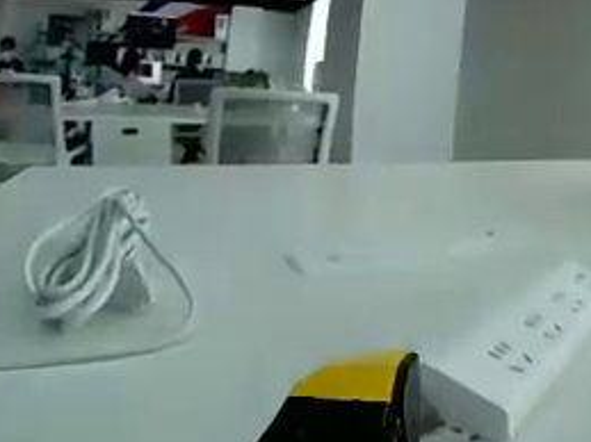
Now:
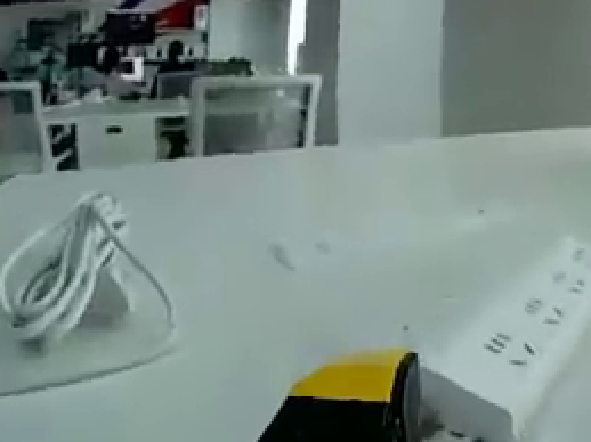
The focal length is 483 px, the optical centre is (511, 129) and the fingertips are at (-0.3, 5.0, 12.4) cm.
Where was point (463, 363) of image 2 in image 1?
[463, 365]
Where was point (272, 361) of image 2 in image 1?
[277, 360]
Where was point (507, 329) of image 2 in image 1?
[508, 339]
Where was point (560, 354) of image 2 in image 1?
[557, 365]
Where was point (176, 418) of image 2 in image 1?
[189, 402]
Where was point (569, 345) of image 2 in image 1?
[566, 358]
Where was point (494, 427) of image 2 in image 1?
[490, 424]
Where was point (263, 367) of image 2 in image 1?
[274, 362]
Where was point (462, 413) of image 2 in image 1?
[460, 409]
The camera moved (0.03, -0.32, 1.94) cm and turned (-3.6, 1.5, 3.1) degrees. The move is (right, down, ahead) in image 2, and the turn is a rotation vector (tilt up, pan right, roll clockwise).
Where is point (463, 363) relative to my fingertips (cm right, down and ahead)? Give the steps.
Match in image 1: (463, 365)
Lens distortion: too large to triangulate
Estimated depth ≈ 19.7 cm
Right of the camera ≈ -2.2 cm
Down from the camera ≈ 10.5 cm
From the fingertips = (right, down, depth) − fingertips = (-2.2, 10.5, 19.7) − (-0.3, 5.0, 12.4) = (-1.9, 5.5, 7.3) cm
Between the fingers? no
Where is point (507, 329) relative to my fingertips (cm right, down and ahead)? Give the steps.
Match in image 1: (508, 339)
Lens distortion: too large to triangulate
Estimated depth ≈ 22.7 cm
Right of the camera ≈ -0.2 cm
Down from the camera ≈ 10.0 cm
From the fingertips = (right, down, depth) − fingertips = (-0.2, 10.0, 22.7) − (-0.3, 5.0, 12.4) = (0.1, 5.0, 10.3) cm
Between the fingers? no
